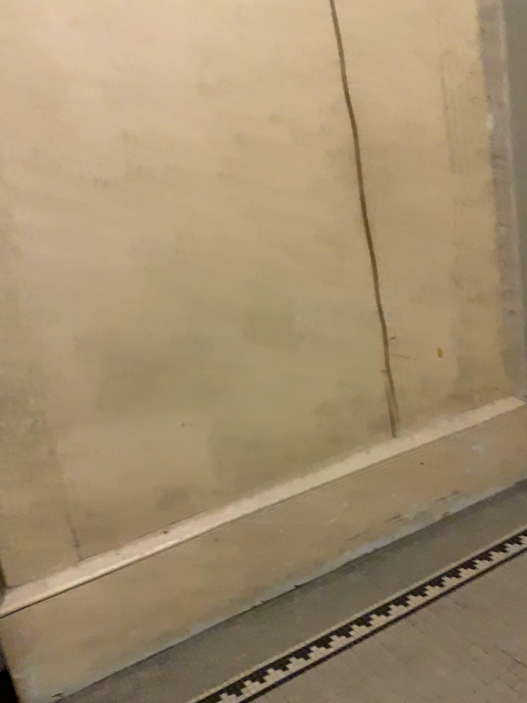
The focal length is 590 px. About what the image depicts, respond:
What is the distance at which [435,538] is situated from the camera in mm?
2365

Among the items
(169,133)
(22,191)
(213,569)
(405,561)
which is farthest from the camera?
(405,561)

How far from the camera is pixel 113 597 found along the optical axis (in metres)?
1.92

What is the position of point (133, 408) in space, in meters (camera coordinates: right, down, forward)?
(-0.42, 0.19, 1.93)

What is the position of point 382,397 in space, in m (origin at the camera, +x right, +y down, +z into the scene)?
(0.49, 0.19, 2.40)

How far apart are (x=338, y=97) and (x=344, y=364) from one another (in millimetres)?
974

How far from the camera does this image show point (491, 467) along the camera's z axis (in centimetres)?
264

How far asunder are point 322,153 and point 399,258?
53 centimetres

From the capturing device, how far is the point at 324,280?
2193mm

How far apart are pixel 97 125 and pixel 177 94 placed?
0.91 feet

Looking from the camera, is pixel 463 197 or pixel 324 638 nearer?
pixel 324 638

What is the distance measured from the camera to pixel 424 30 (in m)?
2.22

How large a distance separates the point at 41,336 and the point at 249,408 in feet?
2.48

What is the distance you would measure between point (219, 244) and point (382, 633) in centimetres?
137

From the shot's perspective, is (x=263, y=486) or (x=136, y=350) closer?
(x=136, y=350)

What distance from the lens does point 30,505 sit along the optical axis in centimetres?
181

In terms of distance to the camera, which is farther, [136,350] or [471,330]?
[471,330]

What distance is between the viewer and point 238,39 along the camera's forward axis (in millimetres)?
1902

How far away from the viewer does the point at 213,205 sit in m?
1.95

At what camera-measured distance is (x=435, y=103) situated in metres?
2.30

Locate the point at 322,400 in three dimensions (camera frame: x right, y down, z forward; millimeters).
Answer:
(224, 186, 2265)

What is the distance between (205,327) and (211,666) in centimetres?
109

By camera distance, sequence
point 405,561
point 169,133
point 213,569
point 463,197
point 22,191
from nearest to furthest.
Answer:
point 22,191, point 169,133, point 213,569, point 405,561, point 463,197
